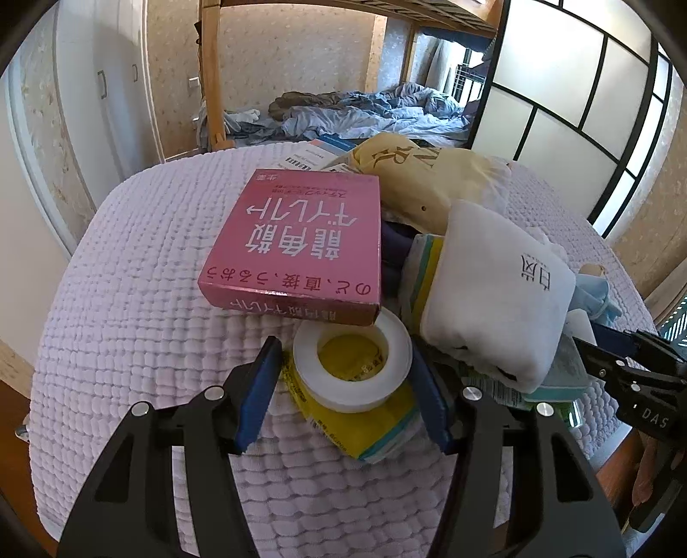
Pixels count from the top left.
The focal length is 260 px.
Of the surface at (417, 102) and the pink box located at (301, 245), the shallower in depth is the pink box located at (301, 245).
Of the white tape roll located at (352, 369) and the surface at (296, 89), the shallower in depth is the white tape roll located at (352, 369).
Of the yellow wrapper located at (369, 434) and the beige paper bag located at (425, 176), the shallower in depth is the yellow wrapper.
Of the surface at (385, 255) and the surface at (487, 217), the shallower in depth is the surface at (487, 217).
